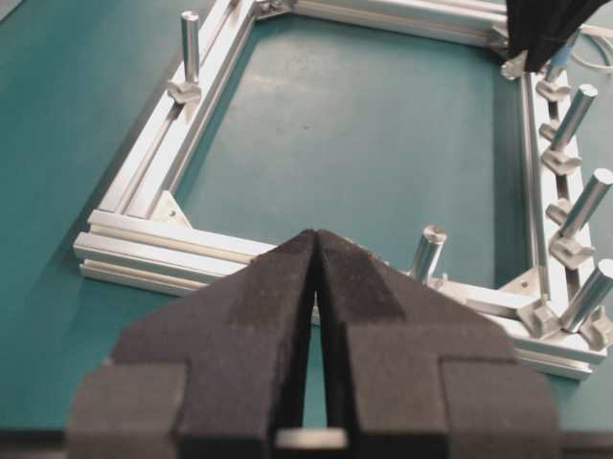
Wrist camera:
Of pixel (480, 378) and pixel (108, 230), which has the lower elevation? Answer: Pixel (108, 230) is lower.
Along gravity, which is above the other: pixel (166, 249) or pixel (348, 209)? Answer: It's pixel (166, 249).
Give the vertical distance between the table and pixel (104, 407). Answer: It's 24.9 centimeters up.
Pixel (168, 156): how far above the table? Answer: Its height is 2.5 centimeters.
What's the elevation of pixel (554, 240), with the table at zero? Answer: It's 2.9 centimeters up.
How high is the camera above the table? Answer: The camera is at 30.5 centimeters.
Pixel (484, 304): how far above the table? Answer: It's 2.2 centimeters up.
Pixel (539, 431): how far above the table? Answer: It's 25.2 centimeters up.
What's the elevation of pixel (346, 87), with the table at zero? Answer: Its height is 0.0 centimeters.
